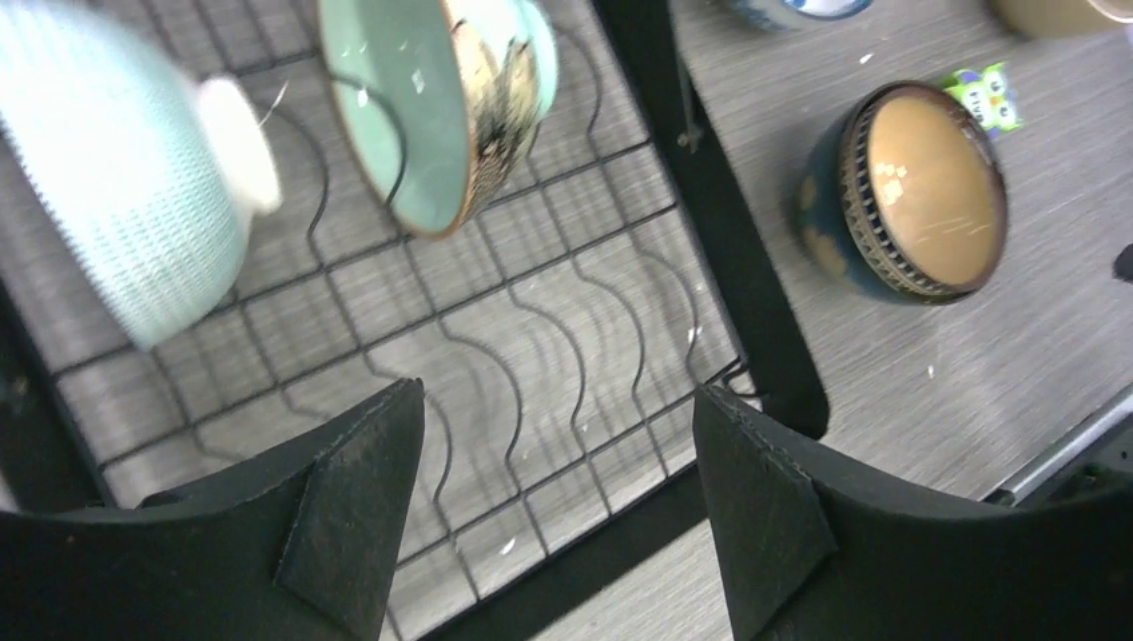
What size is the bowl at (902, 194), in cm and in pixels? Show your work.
Physical span: about 12.1 cm
Edges: (878, 298), (940, 91)
Span in the image = sqrt((940 - 878)^2 + (298 - 91)^2) = 216 px
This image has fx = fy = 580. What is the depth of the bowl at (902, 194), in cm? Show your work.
Distance from the camera = focal length * physical span / span in the image = 580 * 12.1 / 216 = 32.5 cm
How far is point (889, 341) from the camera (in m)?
0.375
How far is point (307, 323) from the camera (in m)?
0.259
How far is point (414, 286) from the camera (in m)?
0.276
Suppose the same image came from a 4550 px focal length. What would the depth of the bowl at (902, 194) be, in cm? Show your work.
Distance from the camera = focal length * physical span / span in the image = 4550 * 12.1 / 216 = 254.9 cm
